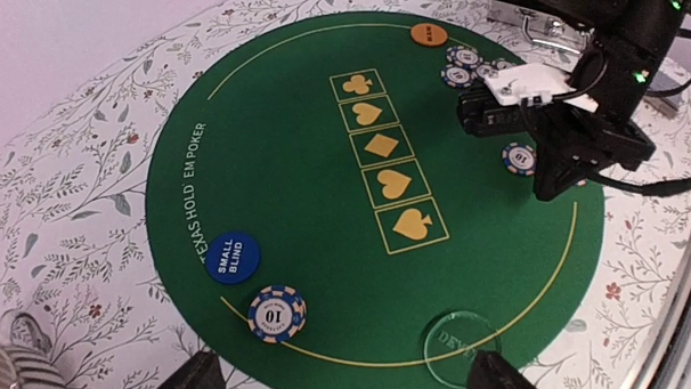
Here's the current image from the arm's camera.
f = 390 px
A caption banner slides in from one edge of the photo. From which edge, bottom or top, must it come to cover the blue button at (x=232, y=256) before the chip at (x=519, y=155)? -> bottom
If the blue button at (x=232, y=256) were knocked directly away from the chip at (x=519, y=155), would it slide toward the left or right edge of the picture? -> left
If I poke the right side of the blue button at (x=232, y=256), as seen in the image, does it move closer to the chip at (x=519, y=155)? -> no
